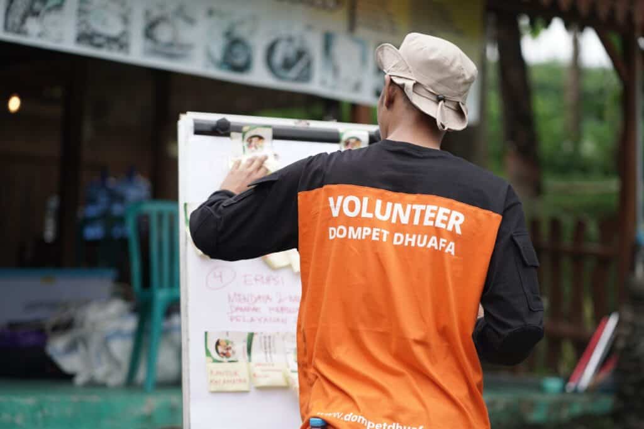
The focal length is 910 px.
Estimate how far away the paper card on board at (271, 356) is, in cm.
324.0
